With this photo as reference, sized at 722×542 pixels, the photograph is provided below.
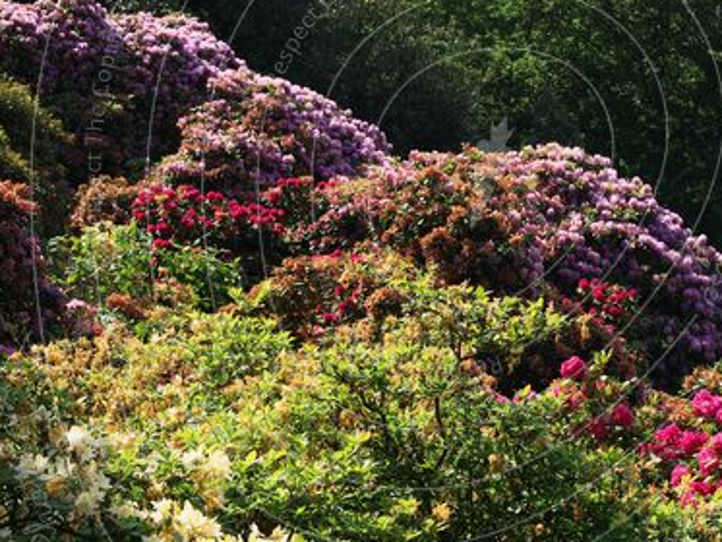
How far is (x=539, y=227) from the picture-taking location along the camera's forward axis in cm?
1232

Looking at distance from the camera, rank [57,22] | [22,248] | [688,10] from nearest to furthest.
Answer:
[22,248] → [57,22] → [688,10]

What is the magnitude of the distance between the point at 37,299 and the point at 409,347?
3123 millimetres

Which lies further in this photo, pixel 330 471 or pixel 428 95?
pixel 428 95

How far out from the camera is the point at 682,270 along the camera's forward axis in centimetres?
1308

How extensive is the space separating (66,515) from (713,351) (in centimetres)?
852

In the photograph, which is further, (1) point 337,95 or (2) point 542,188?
(1) point 337,95

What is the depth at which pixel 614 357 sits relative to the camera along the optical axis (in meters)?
10.9

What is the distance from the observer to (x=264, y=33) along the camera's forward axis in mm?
24863

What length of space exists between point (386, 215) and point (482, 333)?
3854 mm

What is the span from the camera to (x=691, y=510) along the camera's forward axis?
304 inches

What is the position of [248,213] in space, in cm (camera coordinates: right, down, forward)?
(-95, -49, 1344)

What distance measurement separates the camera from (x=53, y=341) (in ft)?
31.6

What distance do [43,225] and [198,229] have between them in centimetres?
144

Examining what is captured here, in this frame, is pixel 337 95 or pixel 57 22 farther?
pixel 337 95

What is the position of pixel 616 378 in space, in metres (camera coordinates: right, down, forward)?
(1.78, 0.75, 10.84)

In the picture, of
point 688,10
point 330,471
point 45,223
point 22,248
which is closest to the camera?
point 330,471

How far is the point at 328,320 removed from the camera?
10.8 meters

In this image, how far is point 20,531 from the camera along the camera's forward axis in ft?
18.9

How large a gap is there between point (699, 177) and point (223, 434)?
93.3 feet

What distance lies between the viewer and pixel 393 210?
12.1m

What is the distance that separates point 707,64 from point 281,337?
2648cm

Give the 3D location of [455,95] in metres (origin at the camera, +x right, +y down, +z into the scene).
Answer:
(1.61, -2.98, 26.51)
